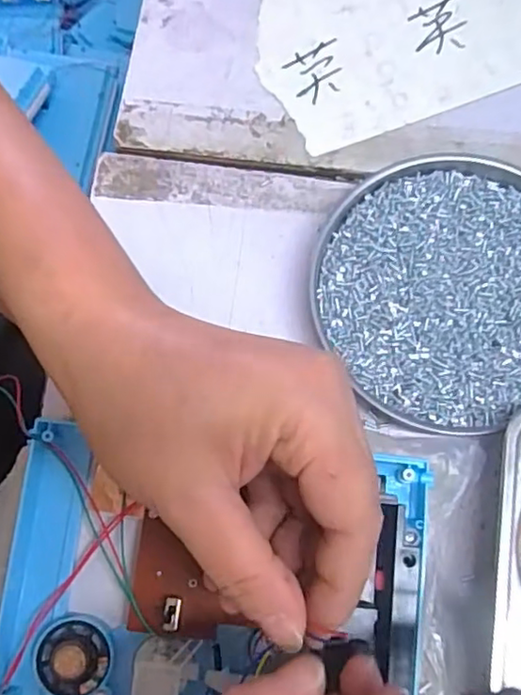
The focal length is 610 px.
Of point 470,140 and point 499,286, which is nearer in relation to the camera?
point 499,286

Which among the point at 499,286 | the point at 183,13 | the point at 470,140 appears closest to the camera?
the point at 499,286

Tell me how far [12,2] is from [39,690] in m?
0.934

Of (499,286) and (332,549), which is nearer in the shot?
(332,549)

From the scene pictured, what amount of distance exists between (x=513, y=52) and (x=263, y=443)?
0.937 feet

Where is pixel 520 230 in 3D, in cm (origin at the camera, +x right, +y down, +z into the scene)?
(12.8, -5.6, 30.6)

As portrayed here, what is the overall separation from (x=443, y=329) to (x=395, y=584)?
0.425ft

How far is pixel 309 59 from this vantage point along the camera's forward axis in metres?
0.351

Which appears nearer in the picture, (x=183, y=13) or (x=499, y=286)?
(x=499, y=286)

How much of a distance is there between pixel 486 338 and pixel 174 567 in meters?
0.180

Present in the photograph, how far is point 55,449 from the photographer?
0.832 feet

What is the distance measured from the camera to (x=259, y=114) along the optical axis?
0.345m

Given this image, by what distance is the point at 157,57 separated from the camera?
1.186 feet

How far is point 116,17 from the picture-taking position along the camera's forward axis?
85.9 cm

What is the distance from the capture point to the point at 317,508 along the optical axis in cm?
17.6

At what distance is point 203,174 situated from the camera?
13.47 inches

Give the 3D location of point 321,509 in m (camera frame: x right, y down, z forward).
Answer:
(0.018, 0.048, 0.176)

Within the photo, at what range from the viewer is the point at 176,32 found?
1.211 ft

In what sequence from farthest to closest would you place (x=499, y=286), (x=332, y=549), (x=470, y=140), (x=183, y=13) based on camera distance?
(x=183, y=13)
(x=470, y=140)
(x=499, y=286)
(x=332, y=549)

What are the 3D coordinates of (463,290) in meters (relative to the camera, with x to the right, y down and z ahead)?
(0.100, -0.027, 0.303)

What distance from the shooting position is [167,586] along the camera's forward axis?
0.774 ft

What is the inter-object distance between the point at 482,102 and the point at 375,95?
0.187 feet

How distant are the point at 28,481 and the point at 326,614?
13.9cm
